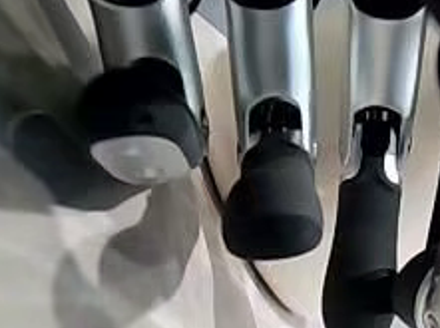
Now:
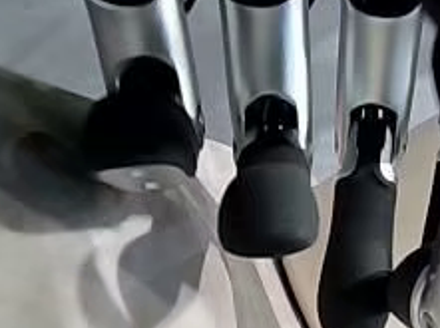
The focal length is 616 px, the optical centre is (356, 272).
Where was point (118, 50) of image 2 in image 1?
on the gripper
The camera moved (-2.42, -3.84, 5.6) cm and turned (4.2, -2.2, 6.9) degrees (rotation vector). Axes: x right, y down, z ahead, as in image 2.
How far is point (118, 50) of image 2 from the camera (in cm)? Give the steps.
Same point in image 1: it moves with the camera, so can't triangulate
Estimated depth: about 11.9 cm
